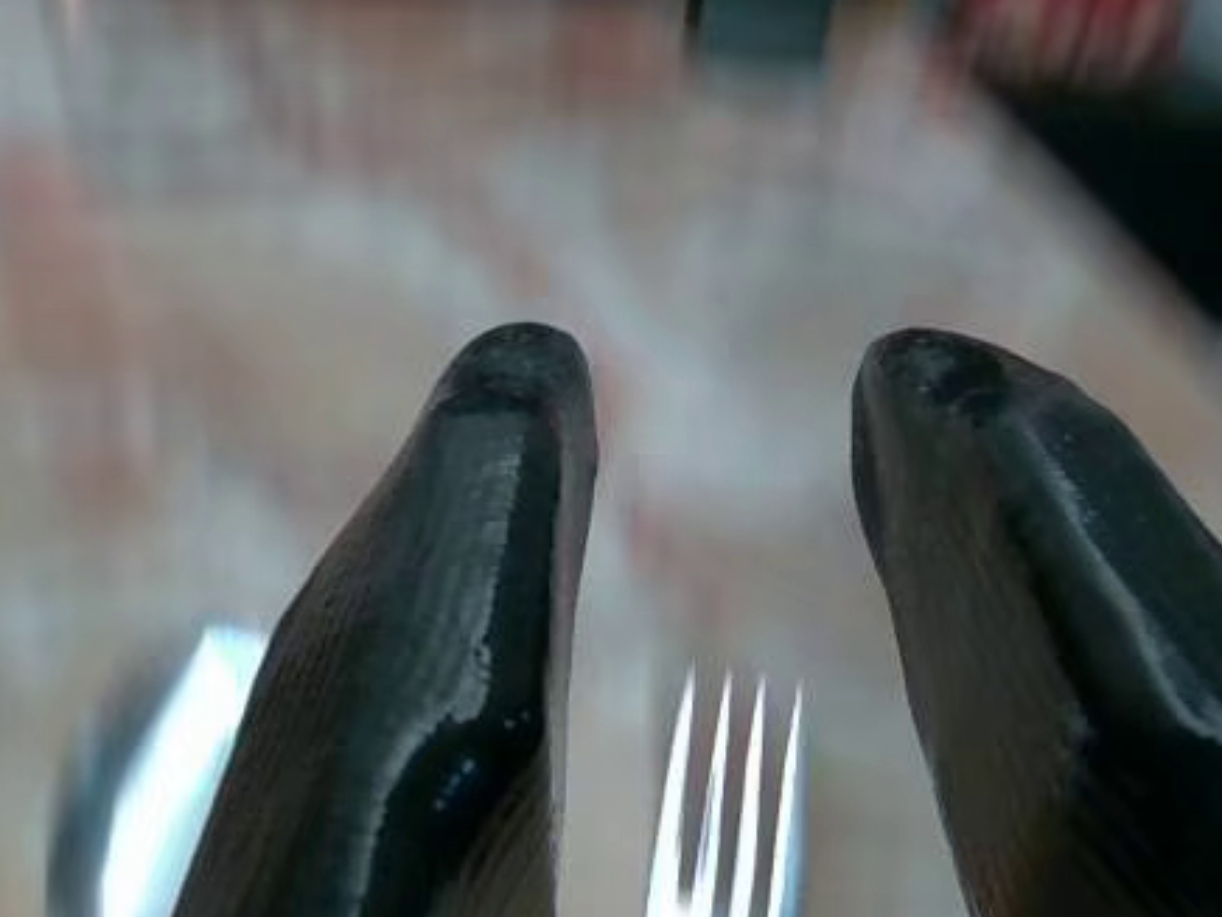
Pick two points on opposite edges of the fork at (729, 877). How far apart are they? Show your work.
Actual size: about 2.4 cm
Endpoints: (652, 868), (802, 886)
Size in the image = sqrt((802 - 652)^2 + (886 - 868)^2) = 151 px
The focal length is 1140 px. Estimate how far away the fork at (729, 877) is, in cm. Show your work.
Distance = focal length * actual size / size in the image = 1140 * 2.4 / 151 = 18.1 cm
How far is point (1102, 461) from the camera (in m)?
0.069
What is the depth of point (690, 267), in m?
0.360
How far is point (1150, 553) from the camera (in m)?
0.063
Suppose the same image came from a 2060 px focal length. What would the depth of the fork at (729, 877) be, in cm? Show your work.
Distance = focal length * actual size / size in the image = 2060 * 2.4 / 151 = 32.7 cm
